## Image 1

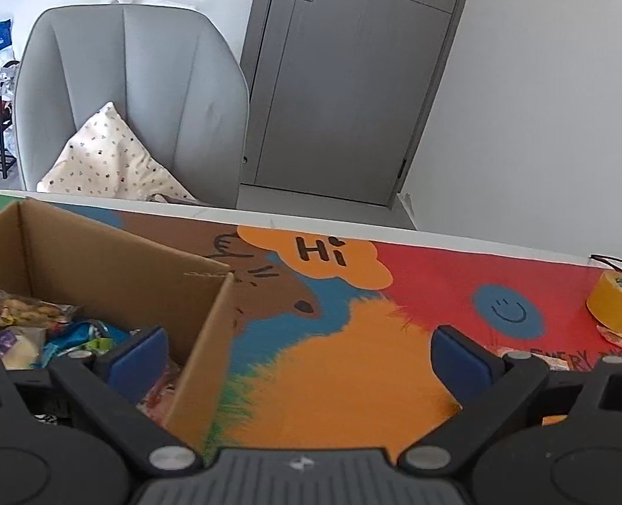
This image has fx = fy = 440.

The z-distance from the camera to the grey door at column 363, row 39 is 1.665 metres.
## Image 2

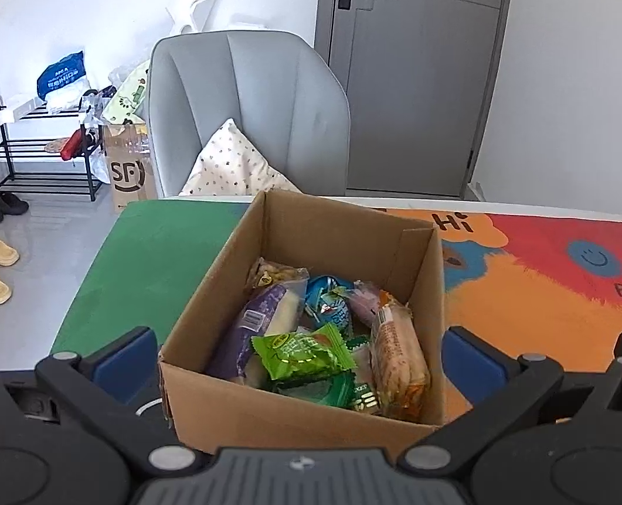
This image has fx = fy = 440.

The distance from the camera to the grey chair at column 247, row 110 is 0.911 metres.
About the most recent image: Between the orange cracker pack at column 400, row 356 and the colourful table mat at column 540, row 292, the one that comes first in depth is the orange cracker pack.
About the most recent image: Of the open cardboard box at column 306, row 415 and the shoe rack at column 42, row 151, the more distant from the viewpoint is the shoe rack.
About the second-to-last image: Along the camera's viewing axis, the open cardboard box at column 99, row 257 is 0.245 metres out.
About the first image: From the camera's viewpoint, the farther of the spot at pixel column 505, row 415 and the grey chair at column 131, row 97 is the grey chair at column 131, row 97.
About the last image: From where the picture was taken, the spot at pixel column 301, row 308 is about 0.346 metres away.
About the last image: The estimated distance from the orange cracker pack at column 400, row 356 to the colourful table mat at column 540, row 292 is 0.286 metres.
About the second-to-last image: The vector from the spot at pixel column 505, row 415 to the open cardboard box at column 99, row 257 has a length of 0.240 metres.
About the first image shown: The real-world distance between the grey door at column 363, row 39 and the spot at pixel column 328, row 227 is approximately 1.463 metres.
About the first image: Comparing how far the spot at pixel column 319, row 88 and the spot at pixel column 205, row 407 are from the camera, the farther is the spot at pixel column 319, row 88.
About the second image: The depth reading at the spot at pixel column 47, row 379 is 0.077 metres.
